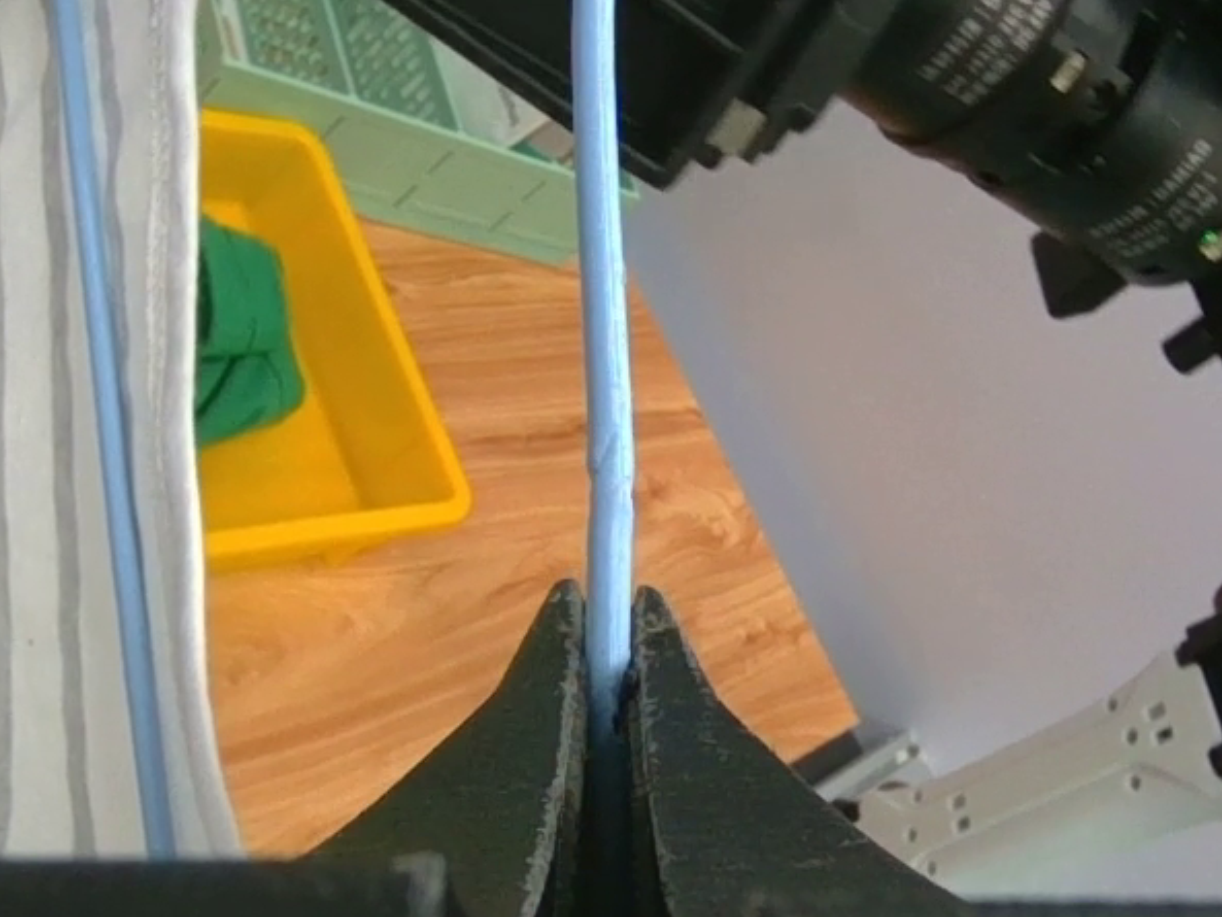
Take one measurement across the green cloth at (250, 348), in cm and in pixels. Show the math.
True size ≈ 9.9 cm
Opposite edges: (250, 238), (250, 429)
Apparent size = 429 - 238 = 191 px
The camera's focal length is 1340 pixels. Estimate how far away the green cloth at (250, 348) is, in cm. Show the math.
Distance from the camera = focal length · true size / apparent size = 1340 · 9.9 / 191 = 69.5 cm
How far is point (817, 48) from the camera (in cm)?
21.8
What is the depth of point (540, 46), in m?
0.21
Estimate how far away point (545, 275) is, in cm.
96.0
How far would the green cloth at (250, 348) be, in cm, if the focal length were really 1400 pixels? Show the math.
Distance from the camera = focal length · true size / apparent size = 1400 · 9.9 / 191 = 72.6 cm
